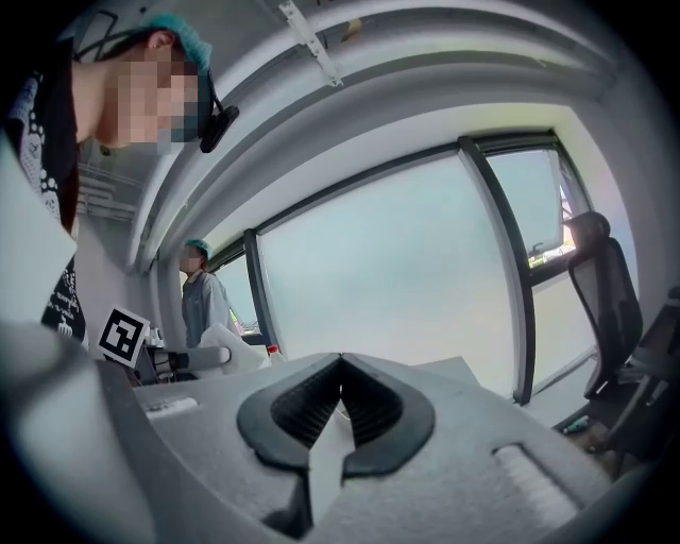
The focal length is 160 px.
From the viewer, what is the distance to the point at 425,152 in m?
0.774

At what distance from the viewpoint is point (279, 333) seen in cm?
116.9

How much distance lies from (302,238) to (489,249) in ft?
3.925

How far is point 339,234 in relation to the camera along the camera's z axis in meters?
1.026

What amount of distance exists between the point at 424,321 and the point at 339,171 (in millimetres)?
999

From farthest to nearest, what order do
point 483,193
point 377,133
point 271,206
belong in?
point 271,206, point 483,193, point 377,133

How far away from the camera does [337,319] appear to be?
101.9 cm

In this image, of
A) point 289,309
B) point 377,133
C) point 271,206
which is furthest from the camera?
point 289,309

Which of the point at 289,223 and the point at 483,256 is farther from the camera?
the point at 289,223

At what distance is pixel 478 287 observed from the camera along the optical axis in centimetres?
74.1

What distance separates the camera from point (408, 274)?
879 millimetres

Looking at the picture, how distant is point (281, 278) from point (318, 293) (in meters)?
0.337

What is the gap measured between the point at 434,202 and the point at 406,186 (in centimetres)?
19.6

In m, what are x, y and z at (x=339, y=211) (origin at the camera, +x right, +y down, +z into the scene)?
(-0.017, -0.415, 1.029)

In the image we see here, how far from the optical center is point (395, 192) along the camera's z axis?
2.976 ft

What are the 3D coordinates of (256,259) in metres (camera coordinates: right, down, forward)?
(-0.673, -0.114, 1.179)

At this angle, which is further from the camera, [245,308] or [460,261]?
[245,308]

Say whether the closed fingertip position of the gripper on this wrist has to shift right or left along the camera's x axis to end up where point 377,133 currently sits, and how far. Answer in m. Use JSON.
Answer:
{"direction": "right", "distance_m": 0.178}

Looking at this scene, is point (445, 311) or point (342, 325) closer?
point (445, 311)

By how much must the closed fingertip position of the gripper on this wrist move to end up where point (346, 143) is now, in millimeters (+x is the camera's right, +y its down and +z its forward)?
(31, -683, 547)

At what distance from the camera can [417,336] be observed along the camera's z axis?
85.2cm

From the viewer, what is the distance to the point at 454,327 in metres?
0.782

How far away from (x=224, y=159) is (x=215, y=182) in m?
0.213

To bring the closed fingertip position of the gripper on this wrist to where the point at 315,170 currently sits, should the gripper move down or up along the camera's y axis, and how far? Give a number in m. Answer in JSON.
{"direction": "up", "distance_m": 0.623}

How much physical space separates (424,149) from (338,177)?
22.14 inches

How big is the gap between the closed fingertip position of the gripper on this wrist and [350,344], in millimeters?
970

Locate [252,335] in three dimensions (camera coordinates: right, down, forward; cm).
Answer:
(-71.5, 48.8, 114.3)
